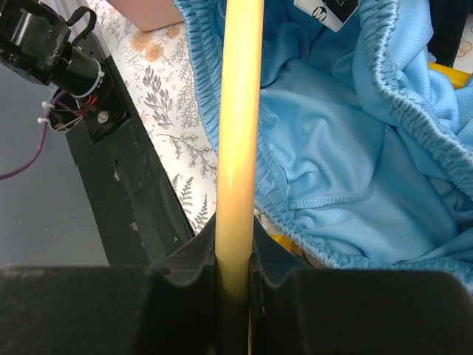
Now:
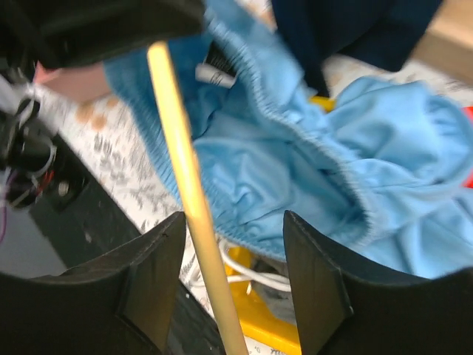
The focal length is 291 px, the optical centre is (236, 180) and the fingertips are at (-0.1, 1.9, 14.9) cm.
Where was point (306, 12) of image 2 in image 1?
out of view
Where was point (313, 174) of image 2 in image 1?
[410, 170]
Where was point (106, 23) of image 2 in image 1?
out of view
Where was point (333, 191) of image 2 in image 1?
[435, 201]
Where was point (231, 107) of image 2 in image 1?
[316, 58]
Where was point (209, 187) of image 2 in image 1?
[263, 153]
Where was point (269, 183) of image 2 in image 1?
[343, 166]
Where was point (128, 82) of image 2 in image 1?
out of view
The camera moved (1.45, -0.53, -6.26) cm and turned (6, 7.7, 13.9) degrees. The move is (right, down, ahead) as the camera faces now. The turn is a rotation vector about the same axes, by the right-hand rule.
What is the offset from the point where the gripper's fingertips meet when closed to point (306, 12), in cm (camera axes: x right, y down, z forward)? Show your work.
Same point in image 1: out of view, so can't triangulate
Depth ≈ 23.6 cm
Right of the camera ≈ 5.7 cm
Down from the camera ≈ -13.8 cm
From the fingertips = (right, down, depth) - fingertips = (5.7, -13.8, 23.6) - (-0.1, 1.9, 14.9) = (5.8, -15.7, 8.7) cm
Between the fingers? no
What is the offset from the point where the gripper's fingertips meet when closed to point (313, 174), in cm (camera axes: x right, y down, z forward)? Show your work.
Same point in image 1: (410, 170)
Lens distortion: small
Corrected for the turn = (410, 170) rotated by (-6, -7.7, -13.9) degrees = (357, 166)
Shift in x = 357 - 313 = 44 px
Pixels from centre = 357 - 236 = 121 px
Depth = (focal length × move right - pixels from centre × move ahead) / shift = (291 × 1.45 - 121 × (-6.26)) / 44 = (421.95 - (-757.46)) / 44 = 1179.41 / 44 = 26.8 cm
Right of the camera = (x - centre x) × depth / focal length = (313 - 236) × 26.8 / 291 = 7.1 cm
Down from the camera = (y - centre y) × depth / focal length = (174 - 180) × 26.8 / 291 = -0.6 cm
From the fingertips = (right, down, depth) - fingertips = (7.1, -0.6, 26.8) - (-0.1, 1.9, 14.9) = (7.2, -2.5, 11.9) cm
Between the fingers? no
